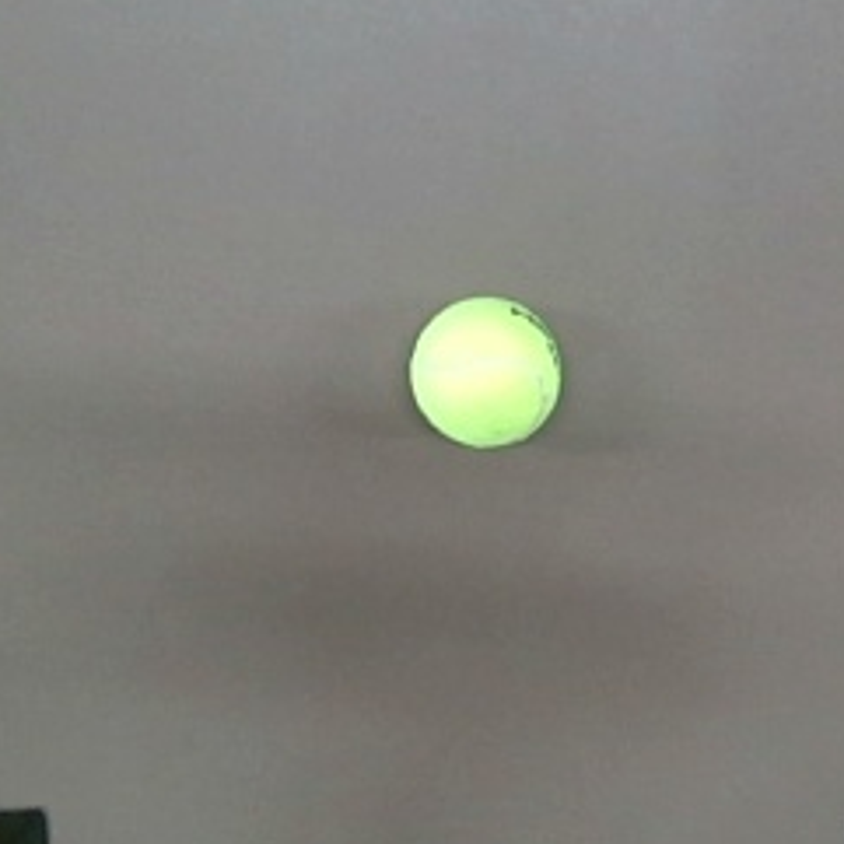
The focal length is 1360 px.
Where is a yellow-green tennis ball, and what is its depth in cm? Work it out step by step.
Pixel: (485, 355)
Edges: (411, 372), (562, 372)
Apparent size = 562 - 411 = 151 px
Real size ~ 6.5 cm
Distance = focal length * real size / apparent size = 1360 * 6.5 / 151 = 58.5 cm
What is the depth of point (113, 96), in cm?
60.3
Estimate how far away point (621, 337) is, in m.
0.631
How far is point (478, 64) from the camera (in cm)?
60.7
